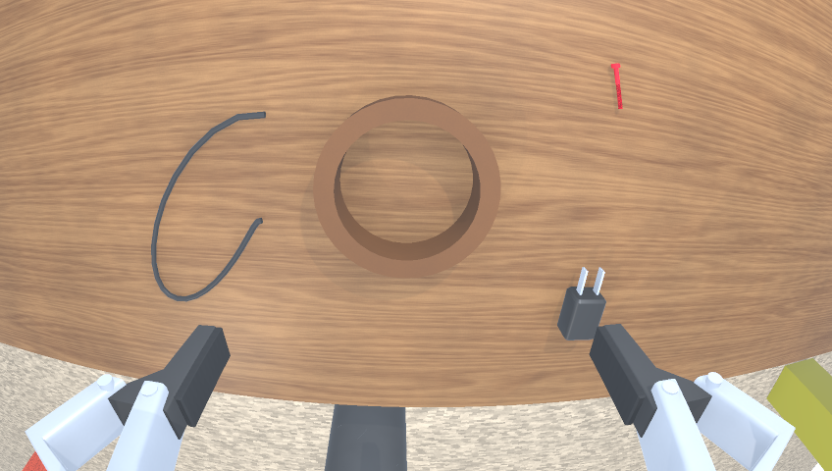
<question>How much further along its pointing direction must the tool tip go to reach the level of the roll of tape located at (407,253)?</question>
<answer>120 mm.</answer>
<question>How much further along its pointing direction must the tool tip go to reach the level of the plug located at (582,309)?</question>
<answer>116 mm.</answer>
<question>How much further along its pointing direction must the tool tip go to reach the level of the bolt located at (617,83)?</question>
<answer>137 mm.</answer>
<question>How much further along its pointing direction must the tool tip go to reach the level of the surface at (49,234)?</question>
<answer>130 mm.</answer>
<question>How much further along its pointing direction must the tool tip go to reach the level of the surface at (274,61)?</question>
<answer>137 mm.</answer>
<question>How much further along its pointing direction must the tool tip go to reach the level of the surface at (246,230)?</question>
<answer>134 mm.</answer>
